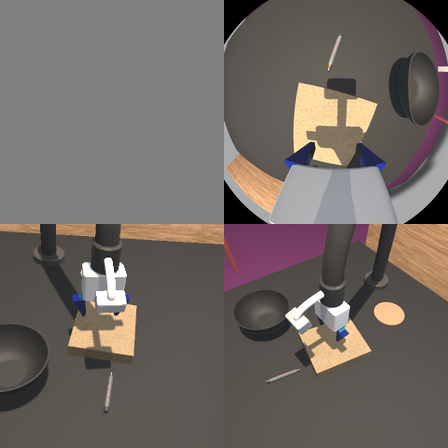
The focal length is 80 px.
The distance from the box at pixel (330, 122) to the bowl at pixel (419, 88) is 244 millimeters.
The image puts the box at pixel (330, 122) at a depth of 134 millimeters.
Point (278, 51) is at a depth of 118 millimeters.
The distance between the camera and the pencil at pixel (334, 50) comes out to 116 millimeters.
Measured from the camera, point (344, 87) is 144 millimeters away.
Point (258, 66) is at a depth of 124 millimeters.
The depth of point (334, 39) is 115 millimeters.
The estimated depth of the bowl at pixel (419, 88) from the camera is 127 millimeters.
